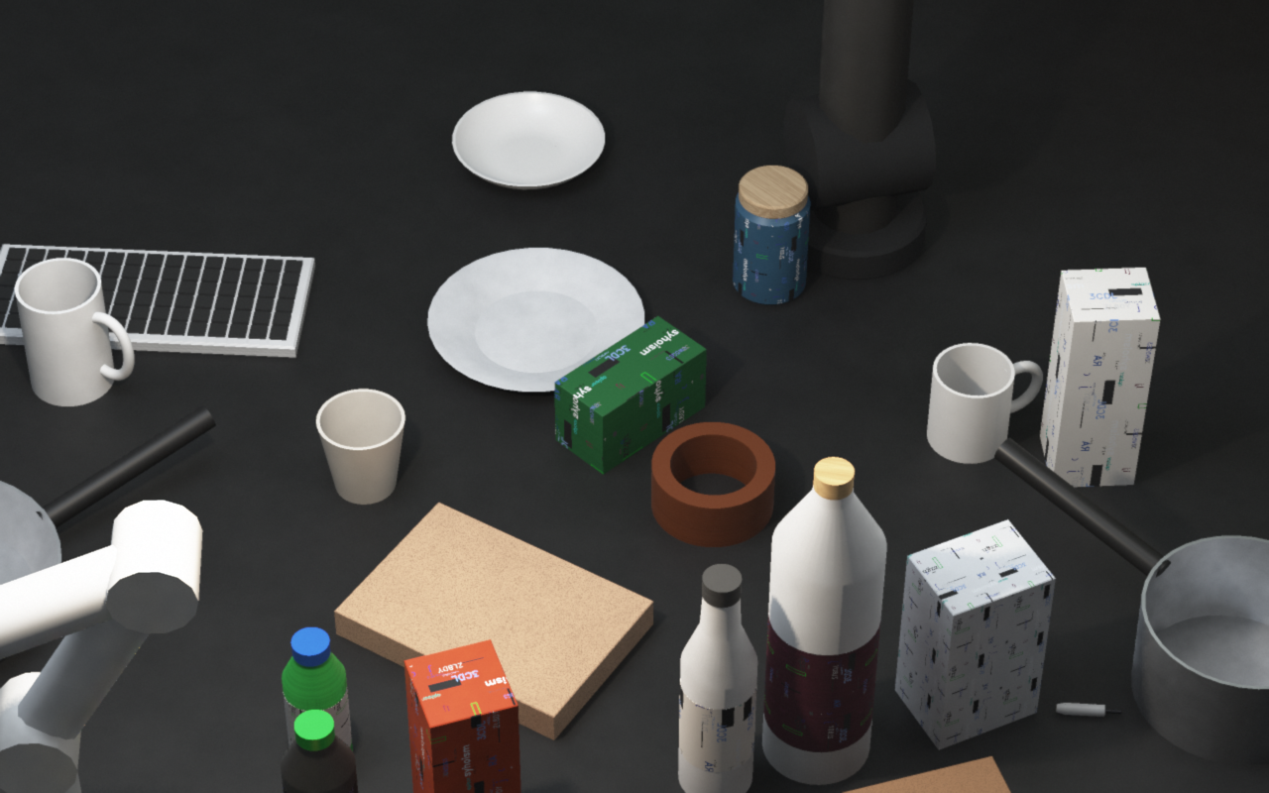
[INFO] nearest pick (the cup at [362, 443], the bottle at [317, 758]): the bottle
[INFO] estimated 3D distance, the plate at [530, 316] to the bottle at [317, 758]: 0.67 metres
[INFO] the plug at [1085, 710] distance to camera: 2.54 metres
